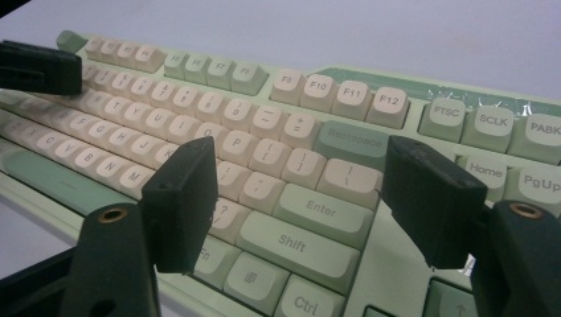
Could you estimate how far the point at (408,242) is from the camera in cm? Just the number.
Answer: 11.3
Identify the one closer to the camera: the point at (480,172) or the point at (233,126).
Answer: point at (480,172)
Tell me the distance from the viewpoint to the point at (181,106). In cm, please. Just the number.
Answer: 17.0
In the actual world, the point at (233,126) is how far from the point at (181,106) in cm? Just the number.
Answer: 3.7
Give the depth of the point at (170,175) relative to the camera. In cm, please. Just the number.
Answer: 7.5
